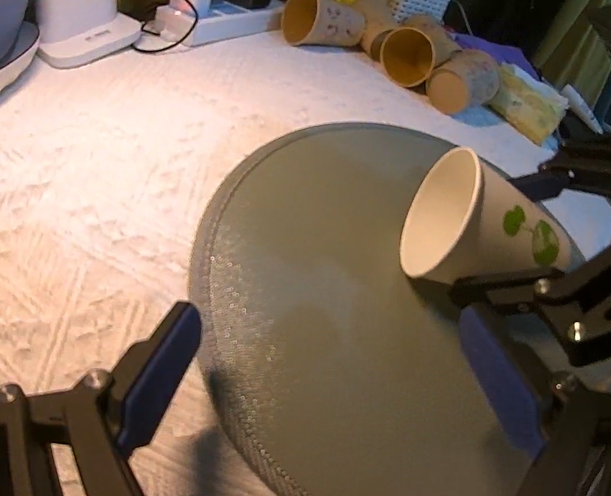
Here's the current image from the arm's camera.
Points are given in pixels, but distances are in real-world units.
how far is it point (x=120, y=90) to point (x=518, y=144) -> 42.6 centimetres.
Seen from the camera, which is farther off, the cup at (x=479, y=226) or point (x=139, y=134)? Not visible? Then just say "N/A". -> Point (x=139, y=134).
Depth of the mat at (x=306, y=301) from the viewer? Not visible? Then just say "N/A". -> 16.3 centimetres.
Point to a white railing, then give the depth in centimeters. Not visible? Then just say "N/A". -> N/A
